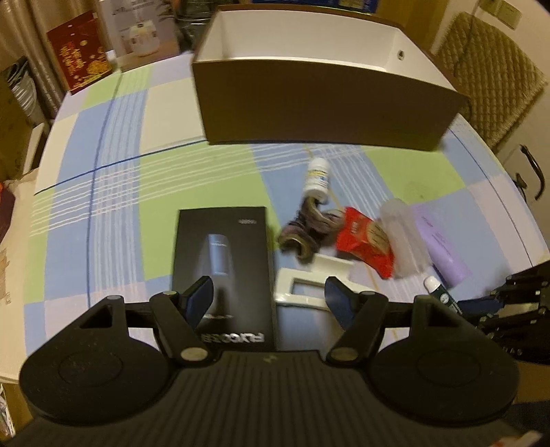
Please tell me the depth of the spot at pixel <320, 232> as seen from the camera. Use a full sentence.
The spot at pixel <320, 232> appears at a camera distance of 220 mm.

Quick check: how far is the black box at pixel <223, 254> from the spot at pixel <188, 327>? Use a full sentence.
The real-world distance between the black box at pixel <223, 254> and the spot at pixel <188, 327> is approximately 126 mm.

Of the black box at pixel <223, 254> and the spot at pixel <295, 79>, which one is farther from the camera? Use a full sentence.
Of the spot at pixel <295, 79> and the black box at pixel <223, 254>, the camera is farther from the spot at pixel <295, 79>.

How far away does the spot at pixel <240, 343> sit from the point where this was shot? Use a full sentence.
The distance between the camera and the spot at pixel <240, 343> comes out to 167 mm.

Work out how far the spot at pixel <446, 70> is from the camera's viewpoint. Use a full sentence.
The z-distance from the camera to the spot at pixel <446, 70> is 265 mm.

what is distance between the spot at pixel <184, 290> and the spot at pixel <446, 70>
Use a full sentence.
distance from the spot at pixel <184, 290> to the spot at pixel <446, 70> is roughly 436 mm

